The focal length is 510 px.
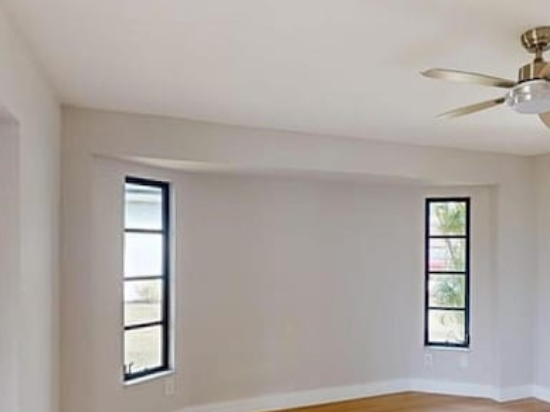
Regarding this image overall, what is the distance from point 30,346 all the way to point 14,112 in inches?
45.7

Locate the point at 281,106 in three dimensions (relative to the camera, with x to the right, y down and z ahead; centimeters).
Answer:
(6, -69, 368)

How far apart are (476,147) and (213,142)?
257 cm

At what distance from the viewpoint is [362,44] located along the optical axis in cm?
253

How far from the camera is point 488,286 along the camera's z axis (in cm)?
519

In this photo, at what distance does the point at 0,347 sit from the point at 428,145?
12.5 ft

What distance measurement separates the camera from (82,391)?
143 inches

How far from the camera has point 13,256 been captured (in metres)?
2.42

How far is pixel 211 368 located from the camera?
4.66 meters

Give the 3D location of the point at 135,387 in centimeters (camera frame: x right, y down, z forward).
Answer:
(-110, 144, 407)

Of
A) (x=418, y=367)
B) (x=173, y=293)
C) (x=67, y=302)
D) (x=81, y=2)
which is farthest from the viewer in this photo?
(x=418, y=367)

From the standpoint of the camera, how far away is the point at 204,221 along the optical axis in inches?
185

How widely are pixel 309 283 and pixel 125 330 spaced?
1.82 metres

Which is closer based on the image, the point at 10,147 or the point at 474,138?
the point at 10,147

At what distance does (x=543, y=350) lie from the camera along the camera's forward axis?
4993 mm

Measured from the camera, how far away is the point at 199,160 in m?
4.11

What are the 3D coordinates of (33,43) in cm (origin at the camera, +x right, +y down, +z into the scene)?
(-116, -78, 269)

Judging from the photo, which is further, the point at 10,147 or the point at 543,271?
the point at 543,271

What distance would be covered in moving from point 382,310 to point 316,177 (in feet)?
5.35

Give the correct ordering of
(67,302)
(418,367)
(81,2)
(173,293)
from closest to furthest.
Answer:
(81,2) → (67,302) → (173,293) → (418,367)

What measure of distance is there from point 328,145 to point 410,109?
3.24ft

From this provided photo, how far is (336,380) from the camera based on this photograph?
512cm
